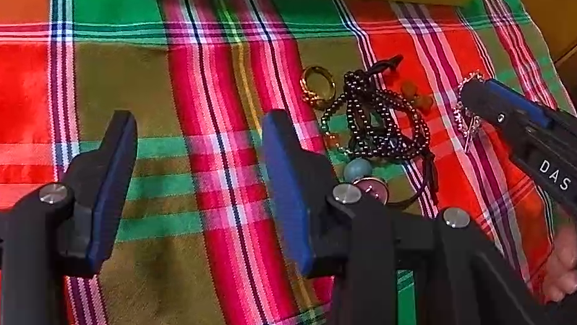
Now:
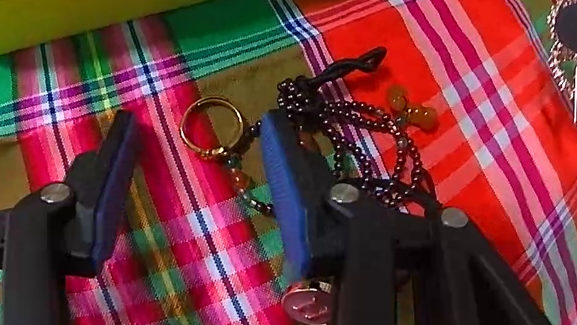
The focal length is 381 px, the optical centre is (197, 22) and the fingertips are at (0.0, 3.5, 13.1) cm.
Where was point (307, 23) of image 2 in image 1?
[359, 27]
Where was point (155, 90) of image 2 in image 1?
[270, 39]
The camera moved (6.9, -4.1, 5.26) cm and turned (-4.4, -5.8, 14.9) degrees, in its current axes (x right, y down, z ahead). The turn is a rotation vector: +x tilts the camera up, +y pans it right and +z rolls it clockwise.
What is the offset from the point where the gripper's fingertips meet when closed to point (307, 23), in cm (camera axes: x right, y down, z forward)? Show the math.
In image 1: (359, 27)
Lens distortion: too large to triangulate
Depth: about 15.1 cm
Right of the camera: about 4.5 cm
Down from the camera: about 0.1 cm
Offset = (right, down, depth) - fingertips = (4.5, 0.1, 15.1) - (0.0, 3.5, 13.1) = (4.5, -3.4, 2.0) cm
Would the fingertips close on that exact spot? no
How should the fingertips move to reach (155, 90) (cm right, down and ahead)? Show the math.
In image 1: (270, 39)
Lens distortion: small
Without the rotation = (270, 39) rotated by (4.4, 5.8, -14.9) degrees = (309, -15)
Parallax in x = 309 - 155 = 154 px
Pixels from centre = 309 - 197 = 112 px
Depth = (focal length * move right - pixels from centre * move ahead) / parallax = (381 * 6.9 - 112 * 5.26) / 154 = (2628.9 - 589.12) / 154 = 2039.78 / 154 = 13.2 cm
Right of the camera = (x - centre x) * depth / focal length = (155 - 197) * 13.2 / 381 = -1.5 cm
Down from the camera = (y - centre y) * depth / focal length = (90 - 22) * 13.2 / 381 = 2.4 cm
Offset = (right, down, depth) - fingertips = (-1.5, 2.4, 13.2) - (0.0, 3.5, 13.1) = (-1.5, -1.1, 0.1) cm
Would the fingertips close on that exact spot? yes
